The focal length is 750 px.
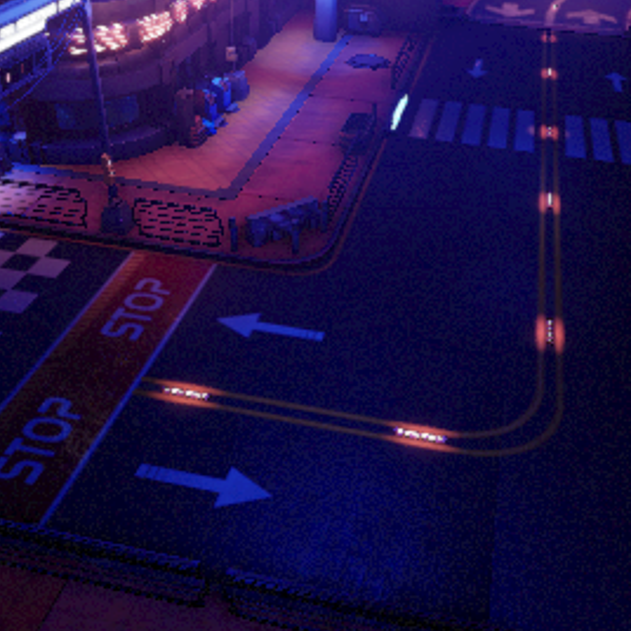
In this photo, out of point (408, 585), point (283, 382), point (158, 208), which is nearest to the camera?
point (408, 585)

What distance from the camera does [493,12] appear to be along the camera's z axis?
47.2 m

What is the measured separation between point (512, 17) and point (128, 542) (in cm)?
4201

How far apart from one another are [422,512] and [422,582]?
169 centimetres

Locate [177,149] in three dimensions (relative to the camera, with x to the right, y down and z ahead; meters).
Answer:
(-5.14, -6.16, 28.87)

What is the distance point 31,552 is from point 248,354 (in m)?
7.50

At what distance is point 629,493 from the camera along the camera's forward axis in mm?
15652

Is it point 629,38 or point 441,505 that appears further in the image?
point 629,38

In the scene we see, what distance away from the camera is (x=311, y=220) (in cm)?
2401

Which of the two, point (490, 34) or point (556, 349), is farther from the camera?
point (490, 34)

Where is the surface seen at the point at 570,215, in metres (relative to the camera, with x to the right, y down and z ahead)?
(8.78, -3.36, 25.80)

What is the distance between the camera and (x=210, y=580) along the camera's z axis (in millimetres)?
13753

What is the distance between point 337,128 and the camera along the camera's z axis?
31001 millimetres

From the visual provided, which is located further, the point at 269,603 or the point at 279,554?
the point at 279,554

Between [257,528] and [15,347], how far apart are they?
857 centimetres

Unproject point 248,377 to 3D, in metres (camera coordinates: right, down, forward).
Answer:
(-1.62, 1.58, 18.48)

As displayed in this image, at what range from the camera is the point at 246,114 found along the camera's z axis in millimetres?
31956

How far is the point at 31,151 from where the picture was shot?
27185 mm

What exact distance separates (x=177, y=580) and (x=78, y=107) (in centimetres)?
1903

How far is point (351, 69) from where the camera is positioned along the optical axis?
37.0 meters

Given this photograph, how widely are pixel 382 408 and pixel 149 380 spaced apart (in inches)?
224

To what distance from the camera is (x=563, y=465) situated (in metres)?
16.3

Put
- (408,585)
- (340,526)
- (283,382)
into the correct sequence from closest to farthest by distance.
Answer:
(408,585), (340,526), (283,382)
